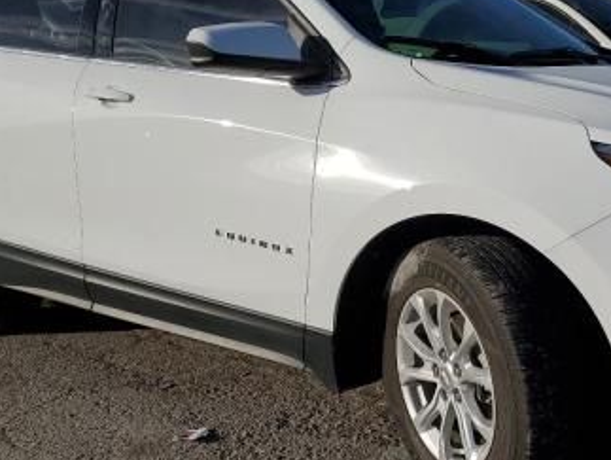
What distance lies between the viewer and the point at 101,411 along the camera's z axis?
3952mm

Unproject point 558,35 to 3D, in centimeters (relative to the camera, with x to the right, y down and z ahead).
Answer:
(100, -77, 406)

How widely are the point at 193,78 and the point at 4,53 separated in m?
1.14

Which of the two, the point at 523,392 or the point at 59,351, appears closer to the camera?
the point at 523,392

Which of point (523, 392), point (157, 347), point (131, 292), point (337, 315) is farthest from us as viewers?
point (157, 347)

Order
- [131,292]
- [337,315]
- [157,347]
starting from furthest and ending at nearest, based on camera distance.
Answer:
[157,347] > [131,292] > [337,315]

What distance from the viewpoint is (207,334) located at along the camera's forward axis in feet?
12.1

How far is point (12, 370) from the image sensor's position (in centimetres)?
447

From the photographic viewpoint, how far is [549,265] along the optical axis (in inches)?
110

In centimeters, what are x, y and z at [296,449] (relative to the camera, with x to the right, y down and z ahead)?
(-3, 74, 355)

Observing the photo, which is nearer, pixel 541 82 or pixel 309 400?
pixel 541 82

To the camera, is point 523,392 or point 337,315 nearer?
point 523,392

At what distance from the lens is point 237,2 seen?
12.0 ft

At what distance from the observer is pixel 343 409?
12.7 feet

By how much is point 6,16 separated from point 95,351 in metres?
1.47

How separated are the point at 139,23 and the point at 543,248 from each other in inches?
74.7

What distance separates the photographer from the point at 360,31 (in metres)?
3.36

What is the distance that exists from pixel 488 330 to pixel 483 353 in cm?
10

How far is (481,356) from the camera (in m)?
2.91

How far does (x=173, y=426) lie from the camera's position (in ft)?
12.4

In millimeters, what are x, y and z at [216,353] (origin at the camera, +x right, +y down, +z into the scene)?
(-381, 531, 4546)

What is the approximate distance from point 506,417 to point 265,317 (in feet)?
3.14

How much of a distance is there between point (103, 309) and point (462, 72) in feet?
5.82
